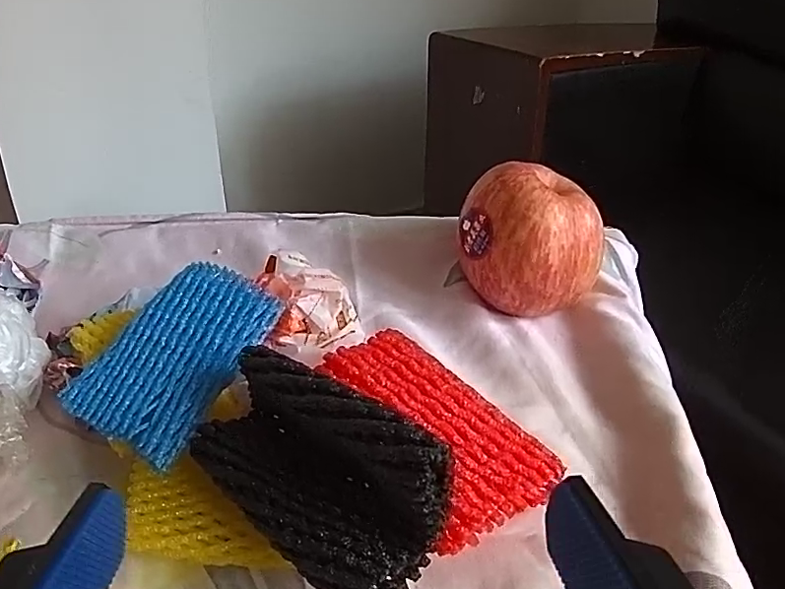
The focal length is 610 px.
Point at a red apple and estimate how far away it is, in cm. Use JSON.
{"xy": [532, 238], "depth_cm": 28.5}
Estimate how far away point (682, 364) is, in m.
0.50
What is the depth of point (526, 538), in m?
0.21
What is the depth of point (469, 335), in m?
0.31
